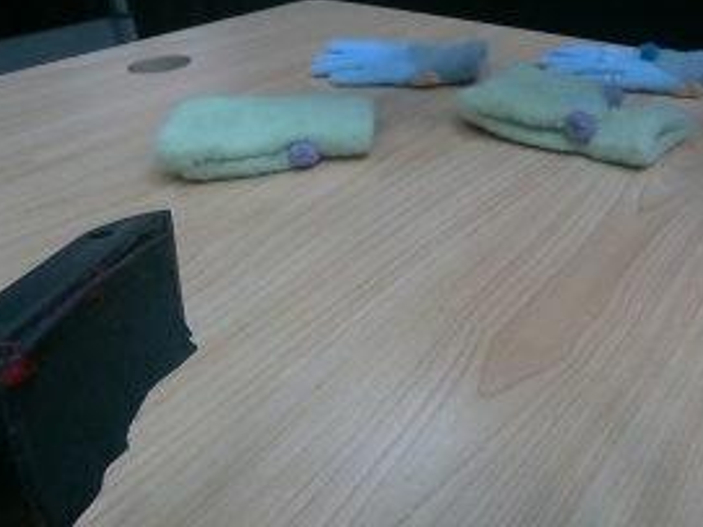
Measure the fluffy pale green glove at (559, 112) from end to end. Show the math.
True size ~ 11.5 cm
Endpoints: (466, 89), (677, 142)
Size in pixels = sqrt((677 - 466)**2 + (142 - 89)**2) = 218 px
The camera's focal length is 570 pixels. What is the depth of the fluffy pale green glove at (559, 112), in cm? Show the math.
Distance from the camera = focal length * true size / size in pixels = 570 * 11.5 / 218 = 30.1 cm
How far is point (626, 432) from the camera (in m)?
0.154
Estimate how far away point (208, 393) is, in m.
0.169
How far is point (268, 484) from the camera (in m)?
0.143
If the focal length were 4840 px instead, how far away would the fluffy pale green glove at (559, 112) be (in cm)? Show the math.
Distance from the camera = focal length * true size / size in pixels = 4840 * 11.5 / 218 = 255.3 cm
